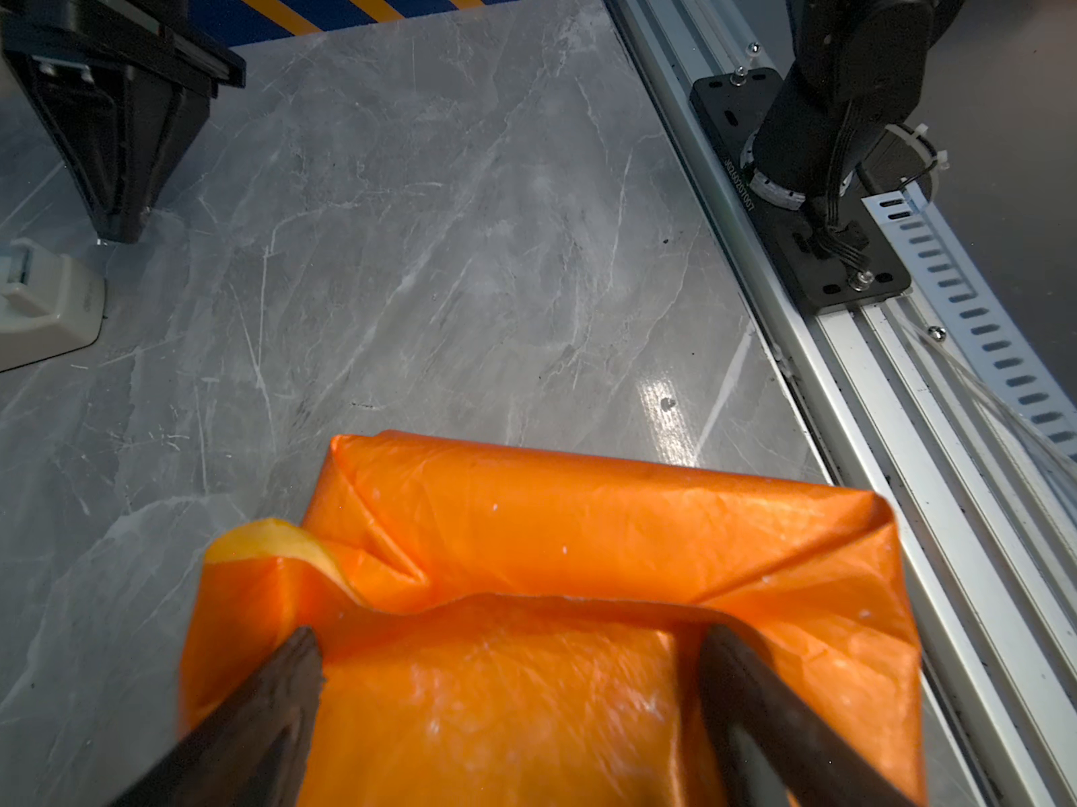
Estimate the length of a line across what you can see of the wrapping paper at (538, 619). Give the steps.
Real size ≈ 14.9 cm
Edge pixels: (192, 619), (913, 619)
Size in the image = 913 - 192 = 721 px
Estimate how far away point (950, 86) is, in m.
0.35
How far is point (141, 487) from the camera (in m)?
0.24
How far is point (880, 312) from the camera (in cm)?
27.7
